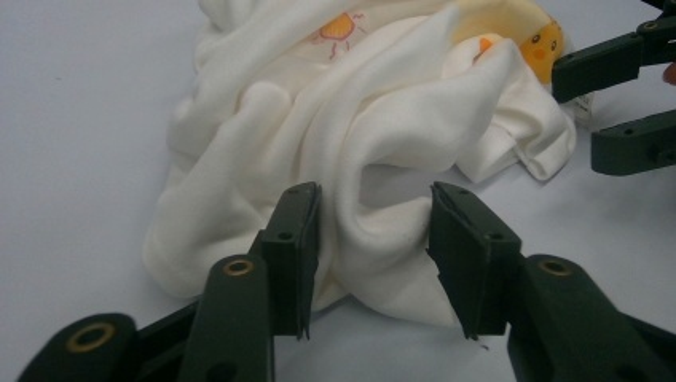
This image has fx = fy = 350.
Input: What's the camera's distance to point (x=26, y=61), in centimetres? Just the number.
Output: 16.8
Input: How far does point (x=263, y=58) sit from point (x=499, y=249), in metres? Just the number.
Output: 0.096
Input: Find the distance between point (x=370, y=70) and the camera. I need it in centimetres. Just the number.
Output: 11.2
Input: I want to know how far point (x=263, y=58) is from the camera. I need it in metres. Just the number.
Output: 0.120
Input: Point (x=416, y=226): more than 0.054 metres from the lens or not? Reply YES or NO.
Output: YES.
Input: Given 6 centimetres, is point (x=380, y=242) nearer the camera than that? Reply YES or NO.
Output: NO.
